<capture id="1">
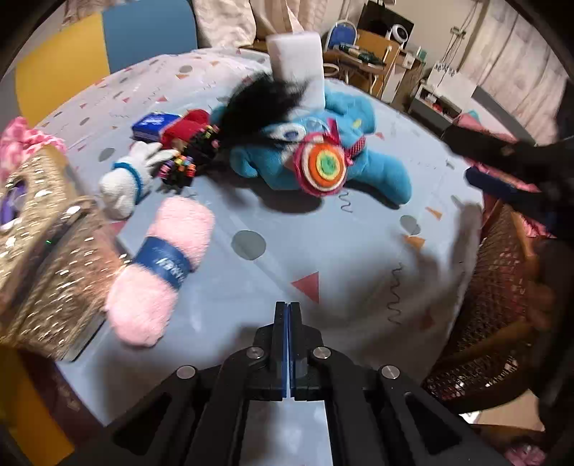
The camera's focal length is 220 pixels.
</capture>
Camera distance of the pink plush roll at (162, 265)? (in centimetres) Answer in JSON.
{"estimate_cm": 12.5}

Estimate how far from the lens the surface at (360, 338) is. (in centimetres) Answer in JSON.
{"estimate_cm": 15.4}

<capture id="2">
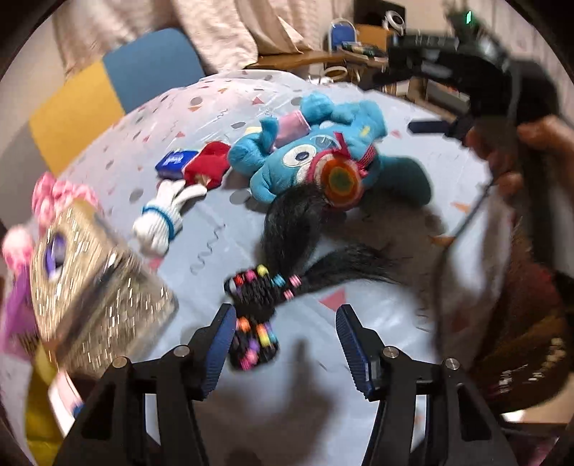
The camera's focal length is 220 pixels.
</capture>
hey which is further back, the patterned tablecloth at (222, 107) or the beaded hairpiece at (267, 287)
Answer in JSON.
{"estimate": "patterned tablecloth"}

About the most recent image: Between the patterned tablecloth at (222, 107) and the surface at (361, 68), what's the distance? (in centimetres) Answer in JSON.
{"estimate_cm": 168.1}

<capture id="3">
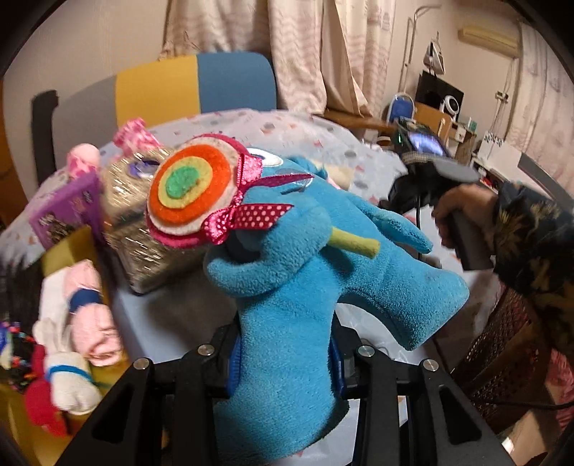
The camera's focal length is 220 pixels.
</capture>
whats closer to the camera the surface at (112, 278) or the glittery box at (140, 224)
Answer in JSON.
{"estimate": "glittery box at (140, 224)"}

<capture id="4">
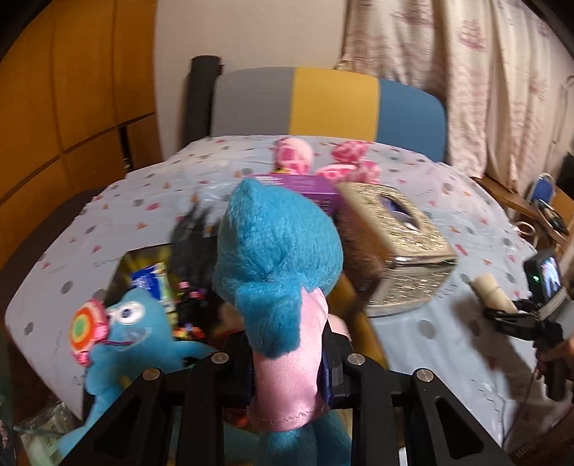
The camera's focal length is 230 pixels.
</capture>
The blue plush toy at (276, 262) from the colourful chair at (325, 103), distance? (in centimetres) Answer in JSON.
{"estimate_cm": 99.0}

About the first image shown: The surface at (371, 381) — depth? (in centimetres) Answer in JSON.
{"estimate_cm": 6.6}

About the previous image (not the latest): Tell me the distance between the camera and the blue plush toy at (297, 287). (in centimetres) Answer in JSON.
{"estimate_cm": 9.2}

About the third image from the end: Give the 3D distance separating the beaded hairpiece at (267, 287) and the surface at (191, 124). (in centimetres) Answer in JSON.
{"estimate_cm": 41.4}

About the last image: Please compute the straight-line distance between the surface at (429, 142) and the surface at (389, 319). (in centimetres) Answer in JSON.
{"estimate_cm": 98.2}

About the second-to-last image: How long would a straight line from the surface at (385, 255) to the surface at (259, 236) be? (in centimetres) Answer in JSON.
{"estimate_cm": 6.6}

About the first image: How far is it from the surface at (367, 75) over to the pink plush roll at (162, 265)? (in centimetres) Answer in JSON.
{"estimate_cm": 207.6}

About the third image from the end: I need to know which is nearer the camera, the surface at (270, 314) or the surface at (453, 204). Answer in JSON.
{"estimate": "surface at (270, 314)"}

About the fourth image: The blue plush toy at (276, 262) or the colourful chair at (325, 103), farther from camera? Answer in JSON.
{"estimate": "colourful chair"}

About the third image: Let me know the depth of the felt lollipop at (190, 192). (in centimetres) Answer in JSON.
{"estimate_cm": 8.6}

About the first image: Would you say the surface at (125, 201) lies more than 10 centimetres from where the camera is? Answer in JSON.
{"estimate": true}

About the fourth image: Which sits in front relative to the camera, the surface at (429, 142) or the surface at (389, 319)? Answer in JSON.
{"estimate": "surface at (389, 319)"}

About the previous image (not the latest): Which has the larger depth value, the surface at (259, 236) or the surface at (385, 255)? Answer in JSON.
{"estimate": "surface at (385, 255)"}

